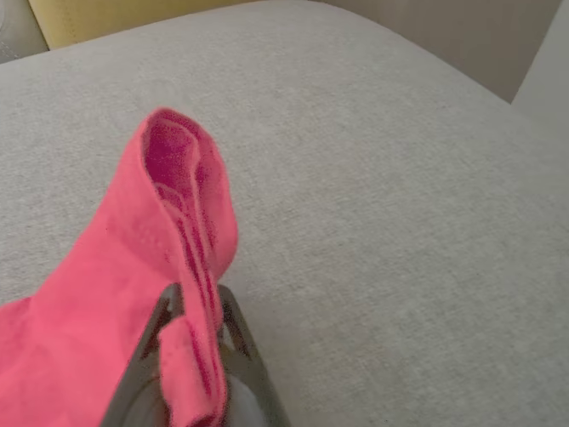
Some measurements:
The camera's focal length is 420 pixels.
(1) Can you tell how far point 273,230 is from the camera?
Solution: ~205 mm
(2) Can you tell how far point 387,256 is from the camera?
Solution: ~202 mm
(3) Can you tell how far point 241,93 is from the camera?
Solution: ~284 mm
